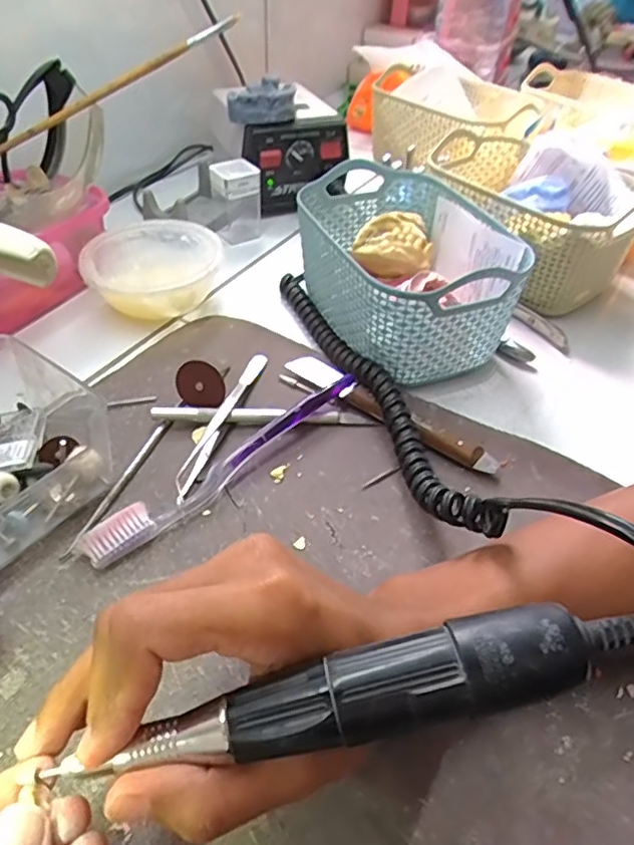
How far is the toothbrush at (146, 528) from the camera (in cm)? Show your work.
Edges: (78, 549), (355, 382)
Real size parallel to the image plane ~ 18.5 cm
Size in the image = sqrt((355 - 78)**2 + (549 - 382)**2) = 323 px
Focal length ~ 610 px
Depth = focal length * real size / size in the image = 610 * 18.5 / 323 = 34.9 cm
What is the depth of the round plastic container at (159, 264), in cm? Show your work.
Edges: (78, 264), (221, 264)
Real size parallel to the image plane ~ 11.0 cm
Size in the image = 221 - 78 = 143 px
Depth = focal length * real size / size in the image = 610 * 11.0 / 143 = 46.9 cm
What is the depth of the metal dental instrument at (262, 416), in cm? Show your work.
Edges: (151, 417), (376, 423)
Real size parallel to the image plane ~ 14.0 cm
Size in the image = sqrt((376 - 151)**2 + (423 - 417)**2) = 225 px
Depth = focal length * real size / size in the image = 610 * 14.0 / 225 = 38.0 cm
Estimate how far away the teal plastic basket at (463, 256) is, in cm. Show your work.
Edges: (298, 191), (500, 342)
Real size parallel to the image plane ~ 18.3 cm
Size in the image = sqrt((500 - 298)**2 + (342 - 191)**2) = 252 px
Depth = focal length * real size / size in the image = 610 * 18.3 / 252 = 44.3 cm
